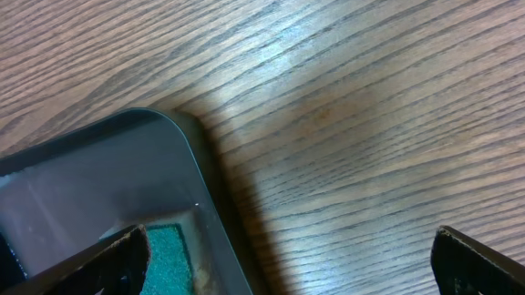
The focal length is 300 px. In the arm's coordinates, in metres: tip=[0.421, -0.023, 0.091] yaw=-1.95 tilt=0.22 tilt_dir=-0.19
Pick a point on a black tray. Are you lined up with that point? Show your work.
Black tray: pixel (128, 168)
Where the gripper would land: (296, 155)
Error right in the image ≈ -0.111 m
Error up in the image ≈ -0.012 m
Image right, in the arm's axes = (cos(yaw), sin(yaw)) = (cos(-1.95), sin(-1.95)) = (-0.370, -0.929)
Image up, in the arm's axes = (-sin(yaw), cos(yaw)) = (0.929, -0.370)
Move = error right × image right + error up × image up = -0.111 × (-0.370, -0.929) + (-0.012) × (0.929, -0.370) = (0.030, 0.108) m
New position = tip + move = (0.421, -0.023) + (0.030, 0.108) = (0.451, 0.085) m
Distance to move = √(0.030² + 0.108²) = 0.112 m
Lined up (within 0.02 m)? 0.112 ≥ 0.02, so no
